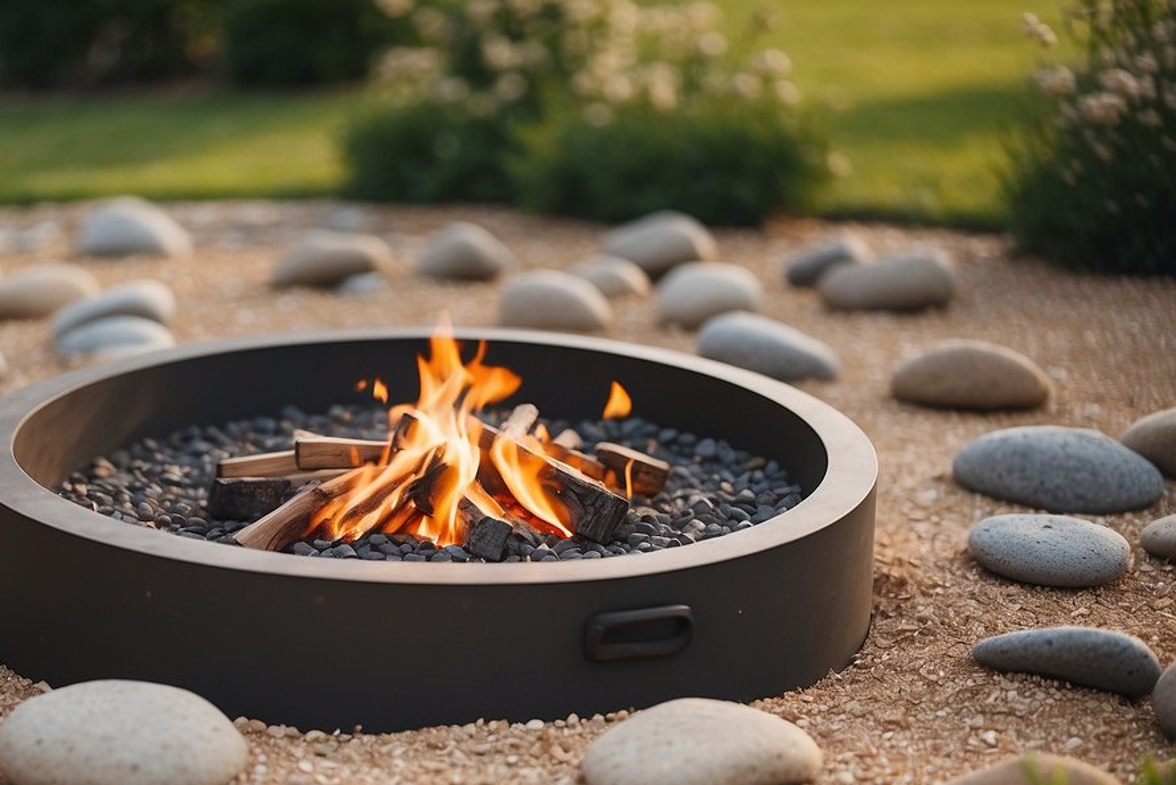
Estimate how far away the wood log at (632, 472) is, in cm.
390.6
